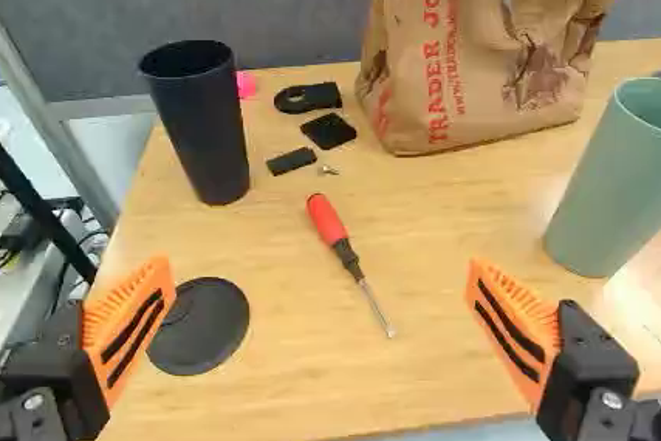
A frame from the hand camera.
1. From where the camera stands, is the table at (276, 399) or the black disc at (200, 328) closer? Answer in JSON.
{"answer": "table"}
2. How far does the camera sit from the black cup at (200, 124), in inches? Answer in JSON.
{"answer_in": 14.3}
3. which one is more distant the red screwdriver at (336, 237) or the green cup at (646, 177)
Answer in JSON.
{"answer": "red screwdriver"}
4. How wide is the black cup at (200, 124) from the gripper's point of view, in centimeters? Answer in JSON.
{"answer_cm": 7.5}
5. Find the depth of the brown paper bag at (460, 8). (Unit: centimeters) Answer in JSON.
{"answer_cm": 42.6}
